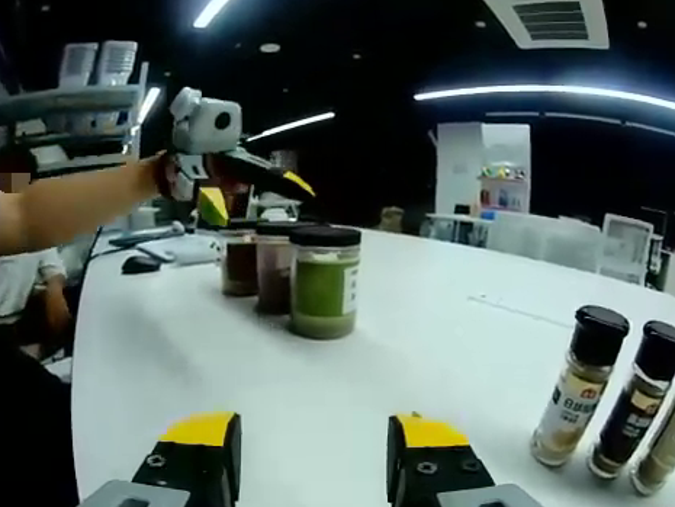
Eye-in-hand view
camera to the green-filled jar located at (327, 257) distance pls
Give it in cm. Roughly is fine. About 33 cm.
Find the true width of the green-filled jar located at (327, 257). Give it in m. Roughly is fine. Looks like 0.07 m.
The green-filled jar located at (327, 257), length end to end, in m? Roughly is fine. I make the green-filled jar located at (327, 257) about 0.12 m.
